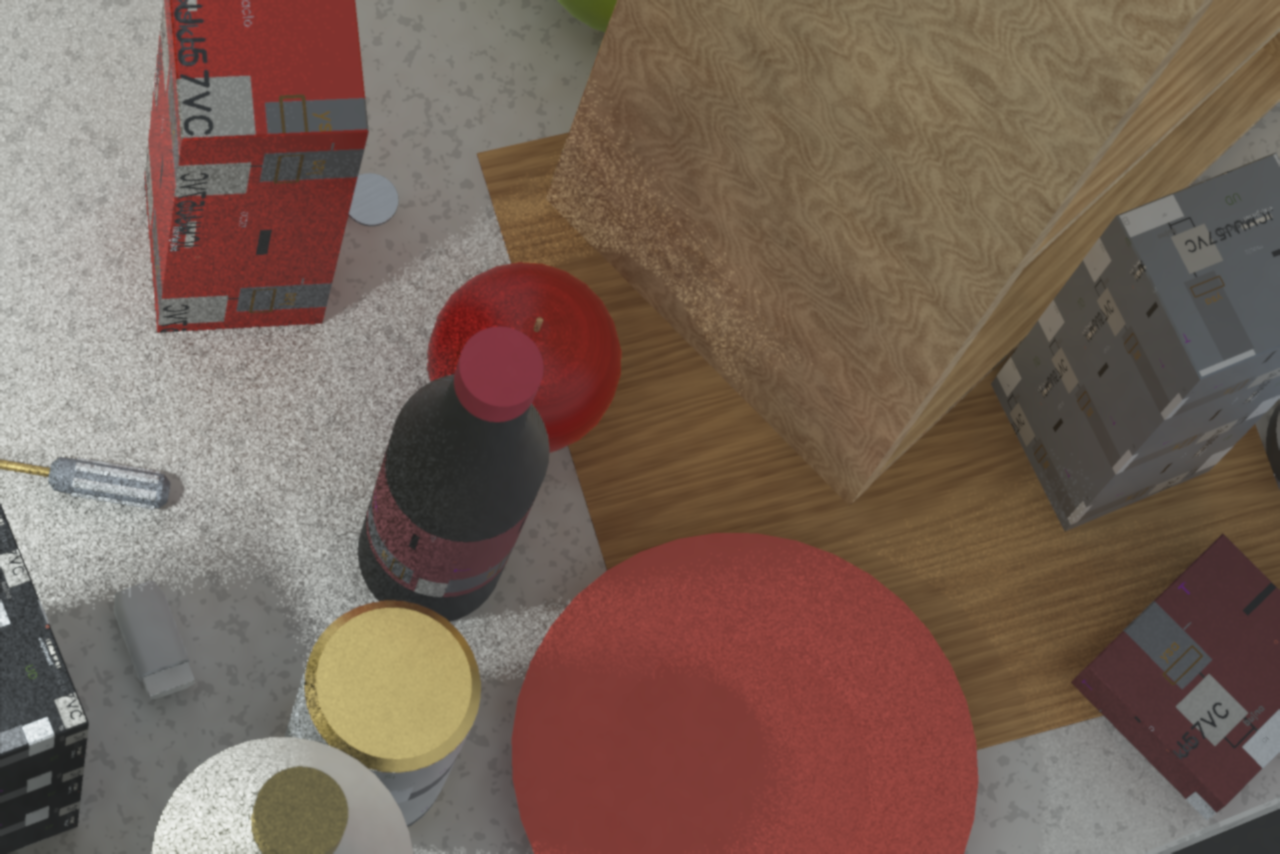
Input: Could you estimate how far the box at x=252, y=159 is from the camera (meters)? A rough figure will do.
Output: About 1.4 metres.
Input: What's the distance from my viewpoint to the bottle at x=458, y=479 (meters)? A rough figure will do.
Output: About 1.4 metres.
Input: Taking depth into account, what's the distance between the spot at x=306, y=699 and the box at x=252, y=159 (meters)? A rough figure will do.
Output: About 0.2 metres.
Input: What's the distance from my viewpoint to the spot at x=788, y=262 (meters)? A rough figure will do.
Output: About 1.5 metres.
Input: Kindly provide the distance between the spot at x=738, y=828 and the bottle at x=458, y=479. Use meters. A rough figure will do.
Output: About 0.2 metres.
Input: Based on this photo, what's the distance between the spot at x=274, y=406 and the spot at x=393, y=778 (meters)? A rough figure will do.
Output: About 0.2 metres.
